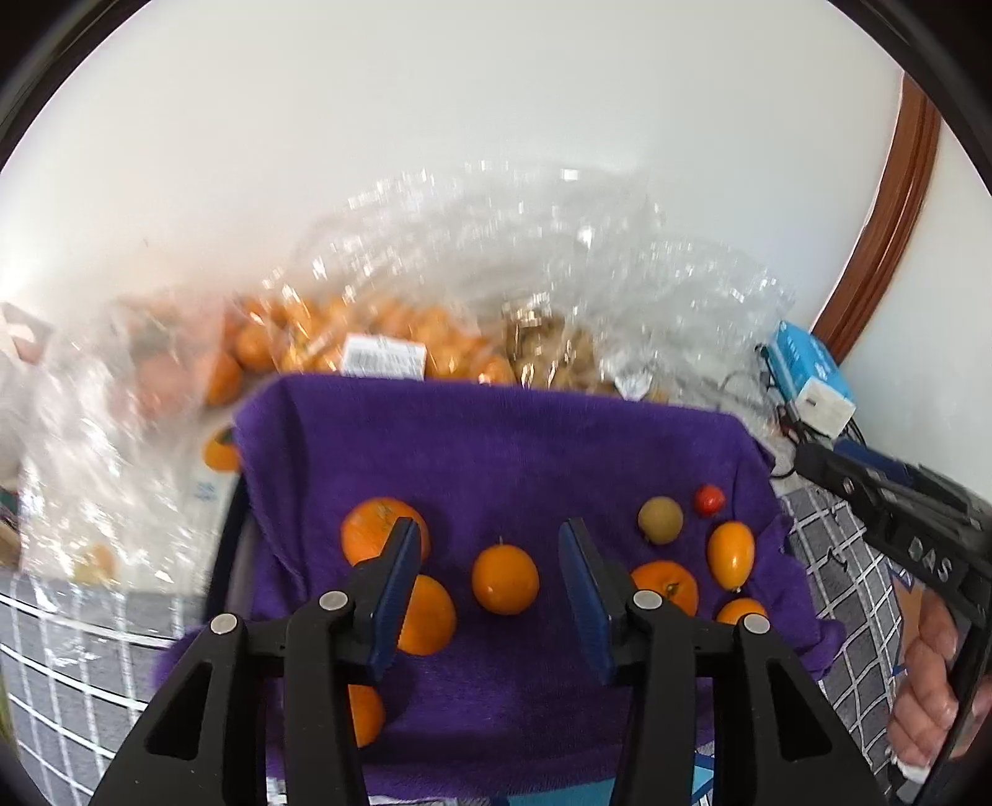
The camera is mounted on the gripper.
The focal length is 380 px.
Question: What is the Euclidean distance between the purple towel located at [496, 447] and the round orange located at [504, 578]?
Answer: They're about 9.1 centimetres apart.

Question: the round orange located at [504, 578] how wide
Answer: Probably around 3.1 centimetres.

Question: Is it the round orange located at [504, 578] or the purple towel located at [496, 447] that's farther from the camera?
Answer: Probably the purple towel.

